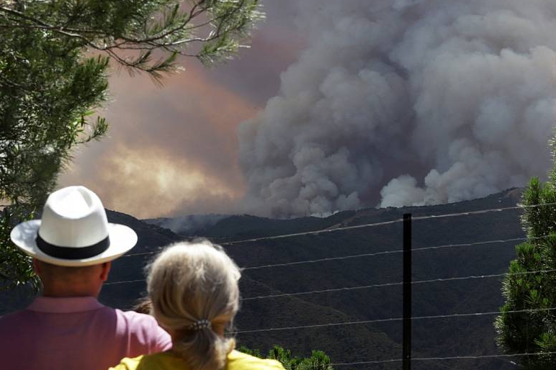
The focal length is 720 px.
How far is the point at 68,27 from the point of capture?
4.77 m

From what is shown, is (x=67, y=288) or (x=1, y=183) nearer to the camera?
(x=67, y=288)

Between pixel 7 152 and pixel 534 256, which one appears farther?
pixel 534 256

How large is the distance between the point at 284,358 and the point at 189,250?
4649 millimetres

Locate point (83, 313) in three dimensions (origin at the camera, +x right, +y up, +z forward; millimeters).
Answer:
(-405, -268, 1509)

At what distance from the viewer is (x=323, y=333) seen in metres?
46.2

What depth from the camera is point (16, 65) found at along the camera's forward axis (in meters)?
5.11

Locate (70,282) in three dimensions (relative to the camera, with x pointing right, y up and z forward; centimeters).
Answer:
(-44, -21, 153)

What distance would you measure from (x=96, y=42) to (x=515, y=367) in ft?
24.1

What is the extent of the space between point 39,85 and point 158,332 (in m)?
3.88

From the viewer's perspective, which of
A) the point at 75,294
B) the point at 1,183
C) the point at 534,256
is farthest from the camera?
the point at 534,256

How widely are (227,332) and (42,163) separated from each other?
14.5 feet

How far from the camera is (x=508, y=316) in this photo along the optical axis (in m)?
9.41

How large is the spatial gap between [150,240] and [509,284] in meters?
56.4

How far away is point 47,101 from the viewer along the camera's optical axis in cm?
497

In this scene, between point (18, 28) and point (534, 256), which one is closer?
point (18, 28)

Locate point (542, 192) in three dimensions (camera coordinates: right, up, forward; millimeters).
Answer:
(3643, -104, 9984)

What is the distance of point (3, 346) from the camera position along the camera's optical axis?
1493 millimetres

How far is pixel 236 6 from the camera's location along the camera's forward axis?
536cm

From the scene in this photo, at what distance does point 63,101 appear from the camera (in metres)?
4.93

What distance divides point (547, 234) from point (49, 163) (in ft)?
23.1

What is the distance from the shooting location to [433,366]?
57853 millimetres

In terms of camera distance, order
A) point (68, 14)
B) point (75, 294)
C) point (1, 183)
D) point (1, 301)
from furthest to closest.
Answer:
point (1, 301), point (1, 183), point (68, 14), point (75, 294)
